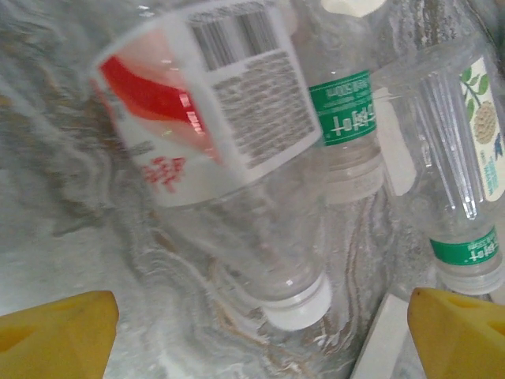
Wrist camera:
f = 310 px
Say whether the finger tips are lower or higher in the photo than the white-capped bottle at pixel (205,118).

Lower

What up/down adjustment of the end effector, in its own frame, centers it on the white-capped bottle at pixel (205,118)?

Up: 5.3 cm

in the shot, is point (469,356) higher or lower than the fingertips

Lower

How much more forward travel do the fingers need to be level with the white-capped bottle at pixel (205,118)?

Roughly 1.4 cm

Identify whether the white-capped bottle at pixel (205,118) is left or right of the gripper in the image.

Left

